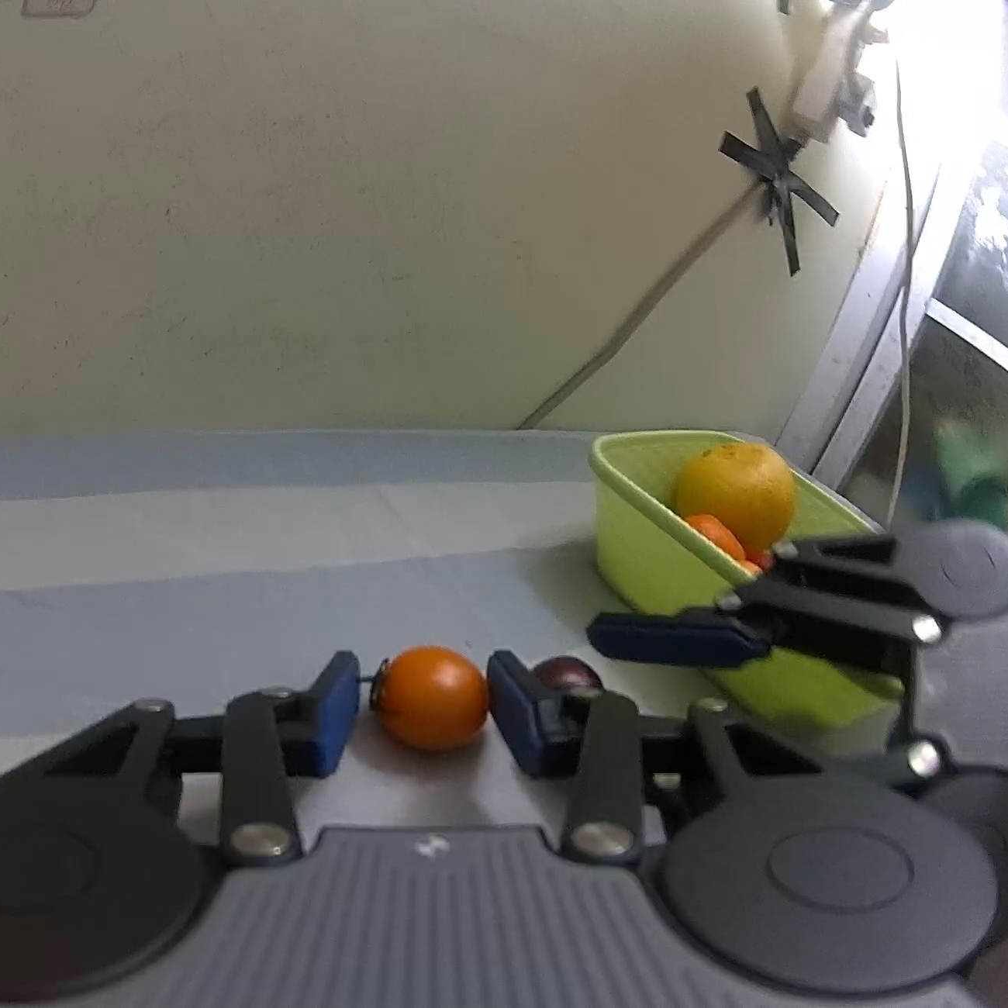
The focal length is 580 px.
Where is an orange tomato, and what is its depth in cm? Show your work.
Location: (432, 698)
Edge pixels: (418, 749), (444, 648)
Size in pixels = sqrt((444 - 418)^2 + (749 - 648)^2) = 104 px
Actual size: about 2.8 cm
Distance from the camera = focal length * actual size / size in pixels = 580 * 2.8 / 104 = 15.6 cm
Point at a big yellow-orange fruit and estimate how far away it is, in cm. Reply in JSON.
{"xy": [742, 485], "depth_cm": 25.2}
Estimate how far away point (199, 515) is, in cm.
21.9
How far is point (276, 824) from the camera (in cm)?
6.2
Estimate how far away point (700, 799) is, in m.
0.070
